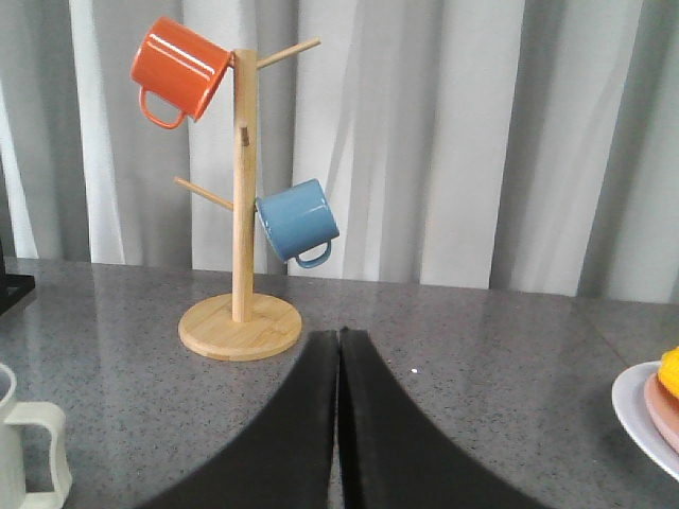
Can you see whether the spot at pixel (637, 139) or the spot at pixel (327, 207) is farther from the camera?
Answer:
the spot at pixel (637, 139)
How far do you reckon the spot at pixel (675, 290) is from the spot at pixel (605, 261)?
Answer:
9.8 centimeters
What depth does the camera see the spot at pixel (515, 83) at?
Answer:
61.8 centimeters
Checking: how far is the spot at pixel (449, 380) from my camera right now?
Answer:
51.4 centimeters
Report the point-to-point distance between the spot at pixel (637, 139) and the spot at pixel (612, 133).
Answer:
5.0 centimeters
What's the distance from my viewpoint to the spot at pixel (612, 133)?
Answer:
64.6 centimeters
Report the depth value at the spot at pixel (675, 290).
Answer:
72.4 centimeters
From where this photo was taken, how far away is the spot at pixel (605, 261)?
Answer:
73.7 centimeters
